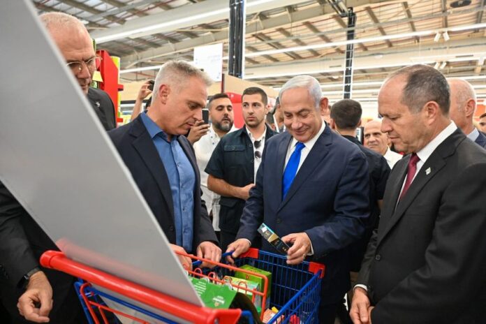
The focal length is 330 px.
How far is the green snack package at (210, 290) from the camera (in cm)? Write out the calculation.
Endpoints: (189, 279), (236, 293)
Actual size ≈ 11.8 cm
Size in pixels = √((236 - 189)² + (293 - 279)²) = 49 px
Depth = focal length · actual size / size in pixels = 330 · 11.8 / 49 = 79.5 cm
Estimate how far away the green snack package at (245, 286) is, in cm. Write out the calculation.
Endpoints: (223, 277), (261, 309)
Actual size ≈ 19.9 cm
Size in pixels = √((261 - 223)² + (309 - 277)²) = 50 px
Depth = focal length · actual size / size in pixels = 330 · 19.9 / 50 = 131.3 cm
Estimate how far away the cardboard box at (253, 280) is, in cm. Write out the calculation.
Endpoints: (235, 273), (268, 301)
Actual size ≈ 19.5 cm
Size in pixels = √((268 - 235)² + (301 - 273)²) = 43 px
Depth = focal length · actual size / size in pixels = 330 · 19.5 / 43 = 149.7 cm
